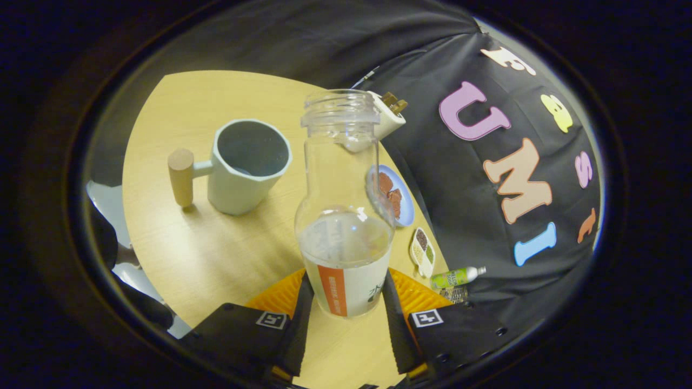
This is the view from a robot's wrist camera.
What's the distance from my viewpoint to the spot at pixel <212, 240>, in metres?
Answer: The depth is 0.159 metres.
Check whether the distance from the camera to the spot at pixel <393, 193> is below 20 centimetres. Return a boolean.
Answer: False
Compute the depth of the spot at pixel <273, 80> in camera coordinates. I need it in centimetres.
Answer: Around 39.4 centimetres.
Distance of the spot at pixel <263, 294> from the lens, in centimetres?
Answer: It's 9.2 centimetres away.
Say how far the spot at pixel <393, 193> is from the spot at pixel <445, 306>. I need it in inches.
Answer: ~17.4 inches
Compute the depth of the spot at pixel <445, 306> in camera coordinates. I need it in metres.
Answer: Estimated at 0.067 metres.
